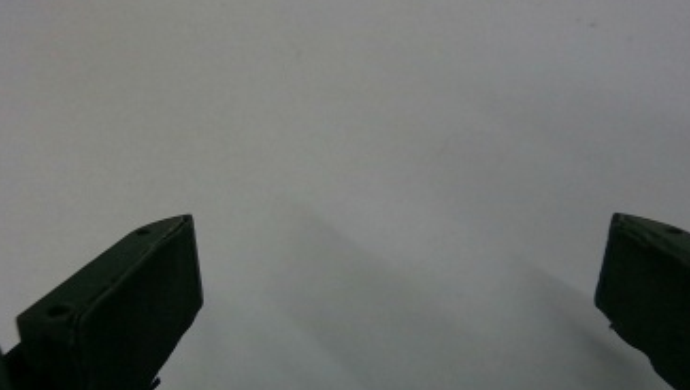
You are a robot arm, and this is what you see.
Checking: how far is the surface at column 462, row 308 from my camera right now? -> 11.5 centimeters
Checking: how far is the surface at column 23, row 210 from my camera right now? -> 15.9 centimeters
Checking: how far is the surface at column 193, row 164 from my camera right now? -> 15.6 centimeters
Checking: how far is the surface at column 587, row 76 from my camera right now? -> 14.8 centimeters
